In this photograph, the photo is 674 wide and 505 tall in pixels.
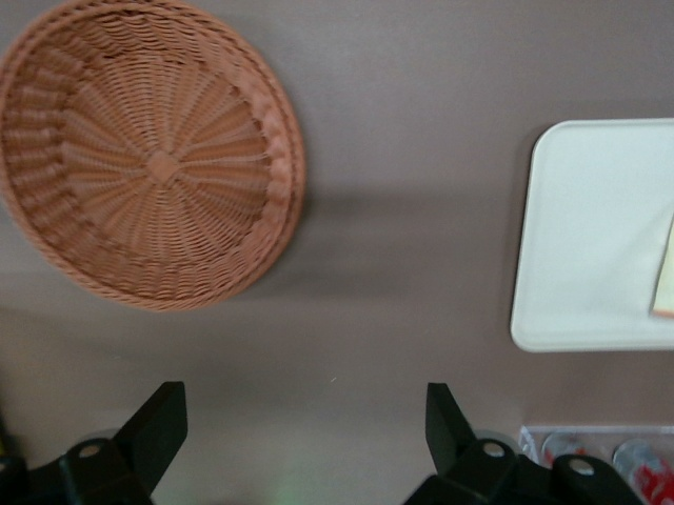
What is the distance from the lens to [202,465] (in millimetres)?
574

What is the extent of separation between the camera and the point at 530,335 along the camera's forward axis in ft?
1.620

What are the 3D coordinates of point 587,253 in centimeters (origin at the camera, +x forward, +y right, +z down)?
(46.0, 28.0, -0.6)

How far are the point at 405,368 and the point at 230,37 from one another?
411 millimetres

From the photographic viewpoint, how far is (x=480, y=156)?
16.87 inches

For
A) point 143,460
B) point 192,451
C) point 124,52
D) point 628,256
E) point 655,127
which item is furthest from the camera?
point 192,451

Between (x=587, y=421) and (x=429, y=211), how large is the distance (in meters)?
0.367

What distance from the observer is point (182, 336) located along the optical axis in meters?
0.504

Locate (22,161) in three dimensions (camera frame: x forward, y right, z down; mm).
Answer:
(393, -307, -93)

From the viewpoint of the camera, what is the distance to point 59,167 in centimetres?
42.0

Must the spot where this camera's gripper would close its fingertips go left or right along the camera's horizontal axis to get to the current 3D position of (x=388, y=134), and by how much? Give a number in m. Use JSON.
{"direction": "right", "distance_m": 0.062}

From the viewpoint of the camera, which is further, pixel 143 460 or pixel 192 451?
pixel 192 451

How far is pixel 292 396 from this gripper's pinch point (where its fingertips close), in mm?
394

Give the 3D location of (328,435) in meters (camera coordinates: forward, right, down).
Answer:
(0.553, -0.016, 0.241)

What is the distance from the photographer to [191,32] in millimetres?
354

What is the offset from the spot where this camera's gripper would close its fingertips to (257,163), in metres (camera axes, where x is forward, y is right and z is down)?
(0.257, -0.073, -0.150)

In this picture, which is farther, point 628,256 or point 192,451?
point 192,451

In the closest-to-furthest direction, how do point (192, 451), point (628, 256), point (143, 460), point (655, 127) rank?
point (143, 460) → point (655, 127) → point (628, 256) → point (192, 451)

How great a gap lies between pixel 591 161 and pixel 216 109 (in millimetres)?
390

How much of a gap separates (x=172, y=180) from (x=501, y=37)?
0.358 meters

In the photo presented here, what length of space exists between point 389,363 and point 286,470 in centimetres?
22.5

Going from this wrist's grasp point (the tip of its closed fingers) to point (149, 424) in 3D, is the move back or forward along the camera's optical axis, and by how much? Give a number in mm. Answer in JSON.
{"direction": "back", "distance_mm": 44}

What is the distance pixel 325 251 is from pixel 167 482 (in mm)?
421

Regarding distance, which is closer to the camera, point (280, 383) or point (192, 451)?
point (280, 383)

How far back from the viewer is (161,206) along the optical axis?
43.4 cm

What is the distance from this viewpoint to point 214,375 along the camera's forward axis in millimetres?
523

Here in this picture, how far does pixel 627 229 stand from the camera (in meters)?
0.451
